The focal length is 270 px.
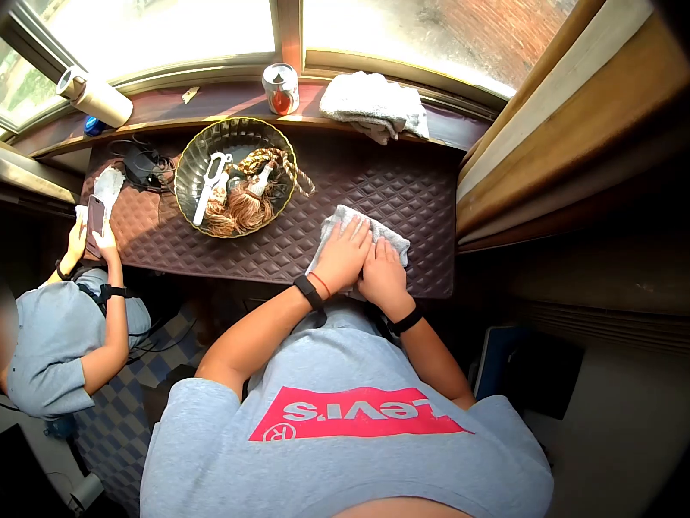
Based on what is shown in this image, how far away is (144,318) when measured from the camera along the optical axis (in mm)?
597

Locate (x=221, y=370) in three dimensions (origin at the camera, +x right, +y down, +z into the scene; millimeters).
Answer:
(-179, 165, 333)

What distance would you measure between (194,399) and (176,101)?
2.049 ft

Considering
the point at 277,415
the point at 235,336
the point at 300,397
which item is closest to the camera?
the point at 277,415

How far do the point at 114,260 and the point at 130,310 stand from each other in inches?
6.21

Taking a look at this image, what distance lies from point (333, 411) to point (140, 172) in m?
0.66

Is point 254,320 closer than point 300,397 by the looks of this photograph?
No

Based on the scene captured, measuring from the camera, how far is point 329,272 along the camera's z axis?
0.47 meters

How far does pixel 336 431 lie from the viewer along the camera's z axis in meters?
0.22

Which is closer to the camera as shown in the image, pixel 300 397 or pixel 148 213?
pixel 300 397

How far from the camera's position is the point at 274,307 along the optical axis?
41.3 cm

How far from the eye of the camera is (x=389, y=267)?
1.654ft

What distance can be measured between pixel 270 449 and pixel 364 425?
99 millimetres

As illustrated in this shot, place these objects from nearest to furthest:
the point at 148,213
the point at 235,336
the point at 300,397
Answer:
the point at 300,397 → the point at 235,336 → the point at 148,213

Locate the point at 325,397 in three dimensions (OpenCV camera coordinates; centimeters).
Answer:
(-2.2, 16.6, 28.6)

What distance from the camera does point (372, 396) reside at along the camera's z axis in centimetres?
29.5

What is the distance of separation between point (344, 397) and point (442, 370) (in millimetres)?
211

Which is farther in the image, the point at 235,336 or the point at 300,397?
the point at 235,336

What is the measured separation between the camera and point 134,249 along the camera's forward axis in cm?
50.7

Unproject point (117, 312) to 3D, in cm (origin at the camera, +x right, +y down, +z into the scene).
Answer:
(-53.6, 13.0, 44.4)

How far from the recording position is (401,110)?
0.46m

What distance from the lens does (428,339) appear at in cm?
43.3

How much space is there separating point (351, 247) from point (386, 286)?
100mm
